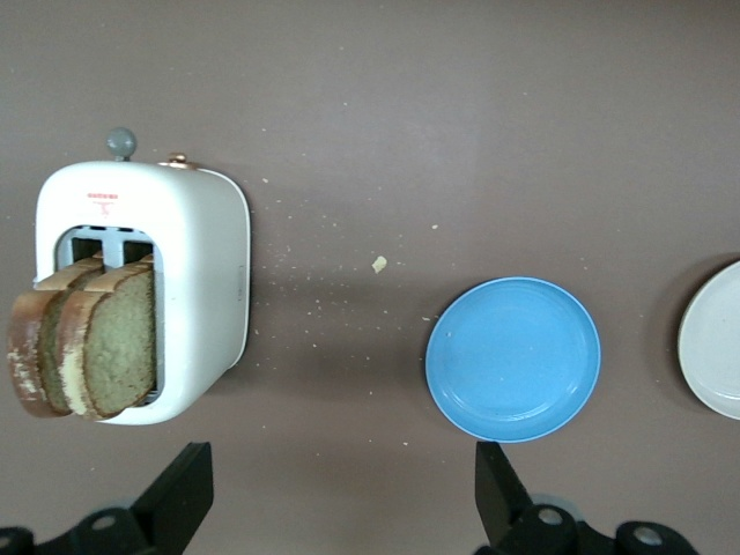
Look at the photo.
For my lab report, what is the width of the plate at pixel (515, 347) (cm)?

19.7 centimeters

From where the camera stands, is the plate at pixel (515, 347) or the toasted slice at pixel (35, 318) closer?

the toasted slice

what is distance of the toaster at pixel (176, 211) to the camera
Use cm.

35.1 centimeters

